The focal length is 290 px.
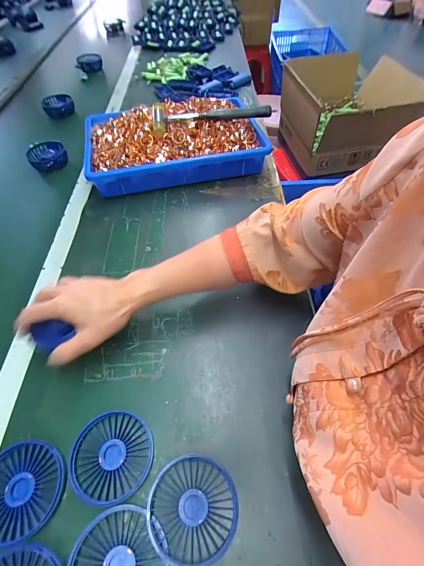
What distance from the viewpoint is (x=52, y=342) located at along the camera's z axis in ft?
1.153

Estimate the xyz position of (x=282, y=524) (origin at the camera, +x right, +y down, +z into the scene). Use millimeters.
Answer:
(70, 238, 281)

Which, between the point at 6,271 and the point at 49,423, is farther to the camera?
the point at 6,271

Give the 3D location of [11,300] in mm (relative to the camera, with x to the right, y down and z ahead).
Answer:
(-527, 45, 749)

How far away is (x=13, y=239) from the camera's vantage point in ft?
2.296

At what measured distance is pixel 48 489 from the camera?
0.298 metres

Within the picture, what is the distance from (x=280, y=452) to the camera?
0.320 meters

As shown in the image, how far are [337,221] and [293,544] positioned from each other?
314 millimetres

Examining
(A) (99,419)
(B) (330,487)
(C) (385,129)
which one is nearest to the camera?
(B) (330,487)

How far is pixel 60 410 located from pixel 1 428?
6.7 cm

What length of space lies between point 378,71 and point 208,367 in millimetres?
1258

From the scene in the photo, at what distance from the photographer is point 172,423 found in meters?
0.337

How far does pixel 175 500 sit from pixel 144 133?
1.974ft

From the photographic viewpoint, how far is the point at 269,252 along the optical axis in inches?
14.17

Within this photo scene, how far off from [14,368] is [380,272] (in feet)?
1.389

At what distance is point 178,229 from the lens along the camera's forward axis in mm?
526

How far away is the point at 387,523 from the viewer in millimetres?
165

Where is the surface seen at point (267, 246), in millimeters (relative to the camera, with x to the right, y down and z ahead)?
(69, -45, 357)

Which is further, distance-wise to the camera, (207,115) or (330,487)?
(207,115)

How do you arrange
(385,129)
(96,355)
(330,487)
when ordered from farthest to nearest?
(385,129) > (96,355) > (330,487)

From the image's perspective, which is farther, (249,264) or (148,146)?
(148,146)

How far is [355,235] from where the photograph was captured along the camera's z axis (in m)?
0.272

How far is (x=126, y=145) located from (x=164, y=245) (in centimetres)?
23.2
